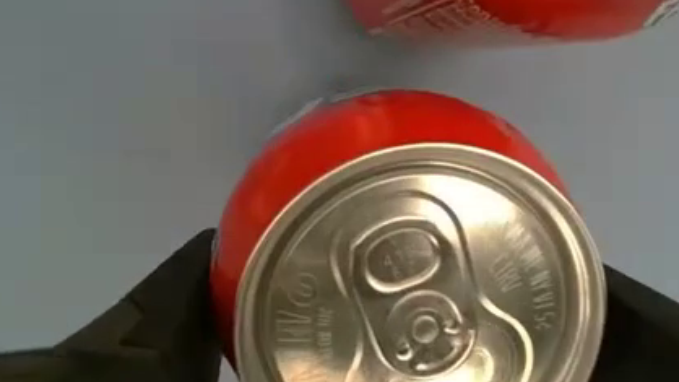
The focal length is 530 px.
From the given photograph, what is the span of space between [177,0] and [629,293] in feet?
0.474

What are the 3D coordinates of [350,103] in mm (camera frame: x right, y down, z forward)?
(2, -14, 86)

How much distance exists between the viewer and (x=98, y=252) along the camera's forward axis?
0.171 meters

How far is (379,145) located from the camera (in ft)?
0.242

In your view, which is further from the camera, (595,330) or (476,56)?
(476,56)

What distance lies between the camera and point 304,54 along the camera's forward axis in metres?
0.168

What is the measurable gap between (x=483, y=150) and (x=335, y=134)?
22mm

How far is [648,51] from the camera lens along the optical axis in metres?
0.178

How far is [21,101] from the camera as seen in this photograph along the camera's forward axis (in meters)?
0.161

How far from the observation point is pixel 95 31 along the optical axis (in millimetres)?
160

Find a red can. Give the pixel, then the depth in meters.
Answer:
[410, 288], 0.076 meters

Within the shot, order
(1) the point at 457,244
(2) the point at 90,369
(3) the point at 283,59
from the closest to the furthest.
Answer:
(2) the point at 90,369, (1) the point at 457,244, (3) the point at 283,59

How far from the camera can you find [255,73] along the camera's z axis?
167mm

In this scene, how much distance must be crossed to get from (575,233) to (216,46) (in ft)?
0.412

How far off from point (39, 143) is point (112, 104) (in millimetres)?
25

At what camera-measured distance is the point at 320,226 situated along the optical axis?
75 millimetres

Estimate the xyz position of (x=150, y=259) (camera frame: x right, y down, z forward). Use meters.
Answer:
(-0.061, 0.022, 0.174)

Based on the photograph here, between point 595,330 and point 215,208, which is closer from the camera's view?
point 595,330
